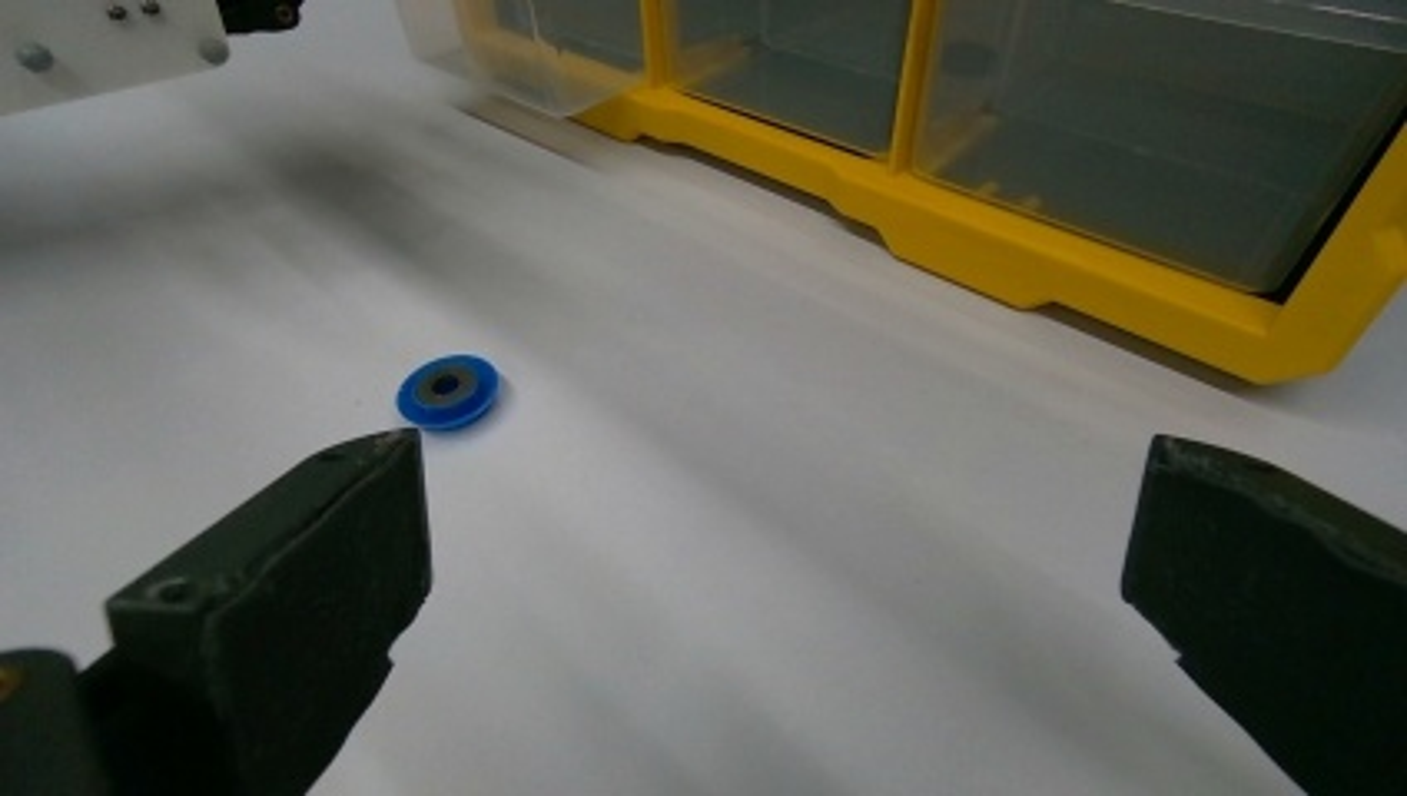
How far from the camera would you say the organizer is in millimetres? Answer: 202 mm
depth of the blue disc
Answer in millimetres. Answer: 217 mm
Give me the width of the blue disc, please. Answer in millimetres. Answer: 28 mm
